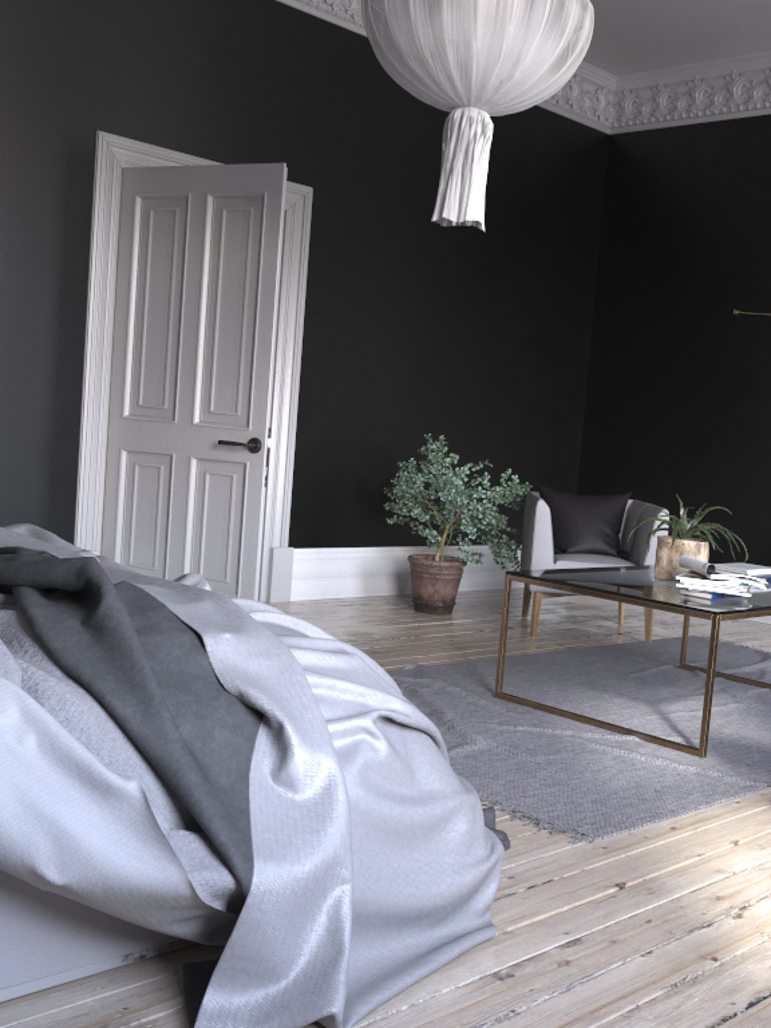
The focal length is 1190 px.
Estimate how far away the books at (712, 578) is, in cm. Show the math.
Edges: (675, 577), (740, 581)
Actual size ≈ 26.9 cm
Apparent size = √((740 - 675)² + (581 - 577)²) = 65 px
Depth = focal length · actual size / apparent size = 1190 · 26.9 / 65 = 492.5 cm
